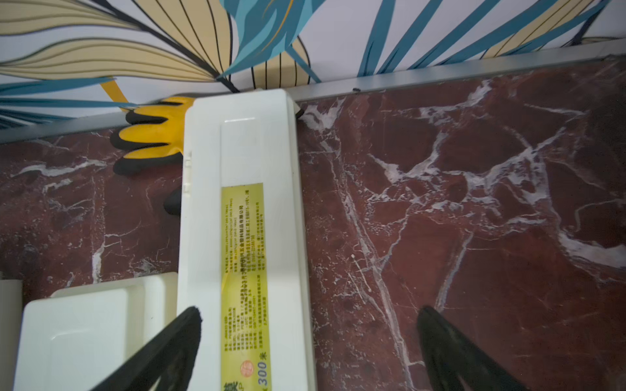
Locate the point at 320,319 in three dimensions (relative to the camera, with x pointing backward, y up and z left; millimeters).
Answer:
(-215, -116, -13)

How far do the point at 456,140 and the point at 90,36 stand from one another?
1.294ft

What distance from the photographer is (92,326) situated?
14.3 centimetres

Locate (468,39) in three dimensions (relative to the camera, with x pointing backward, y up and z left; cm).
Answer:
(-26.1, 16.9, -19.1)

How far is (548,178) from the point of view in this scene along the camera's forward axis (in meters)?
0.23

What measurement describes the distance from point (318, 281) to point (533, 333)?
19.9 cm

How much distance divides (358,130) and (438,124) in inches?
3.58

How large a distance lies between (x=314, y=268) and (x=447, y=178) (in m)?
0.17

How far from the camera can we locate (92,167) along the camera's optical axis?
0.908ft

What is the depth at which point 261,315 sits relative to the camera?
0.14 m

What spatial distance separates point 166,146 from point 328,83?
0.703 feet

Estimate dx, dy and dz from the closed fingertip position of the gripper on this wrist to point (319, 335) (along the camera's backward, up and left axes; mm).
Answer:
(-117, -78, -11)

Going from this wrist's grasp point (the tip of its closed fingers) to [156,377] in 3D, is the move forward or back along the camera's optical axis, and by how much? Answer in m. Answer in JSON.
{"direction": "back", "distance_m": 0.026}

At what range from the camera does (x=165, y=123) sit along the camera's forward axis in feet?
0.84

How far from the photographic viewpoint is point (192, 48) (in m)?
0.24

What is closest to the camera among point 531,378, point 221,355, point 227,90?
point 221,355

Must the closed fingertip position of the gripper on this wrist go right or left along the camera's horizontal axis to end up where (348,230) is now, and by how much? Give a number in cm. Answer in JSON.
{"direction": "right", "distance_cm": 4.3}

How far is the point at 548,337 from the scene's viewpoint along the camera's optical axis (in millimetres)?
197

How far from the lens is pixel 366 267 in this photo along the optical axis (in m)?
0.22

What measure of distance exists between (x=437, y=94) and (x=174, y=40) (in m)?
0.30

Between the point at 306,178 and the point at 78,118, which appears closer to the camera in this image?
the point at 306,178

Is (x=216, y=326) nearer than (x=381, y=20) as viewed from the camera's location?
Yes

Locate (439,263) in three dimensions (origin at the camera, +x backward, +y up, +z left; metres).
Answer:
(-0.218, -0.066, -0.131)

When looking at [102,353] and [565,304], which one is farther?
[565,304]

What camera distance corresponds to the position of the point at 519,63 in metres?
0.28

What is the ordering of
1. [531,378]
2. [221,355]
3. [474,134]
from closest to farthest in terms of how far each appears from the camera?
1. [221,355]
2. [531,378]
3. [474,134]

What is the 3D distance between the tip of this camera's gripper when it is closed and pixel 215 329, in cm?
7.7
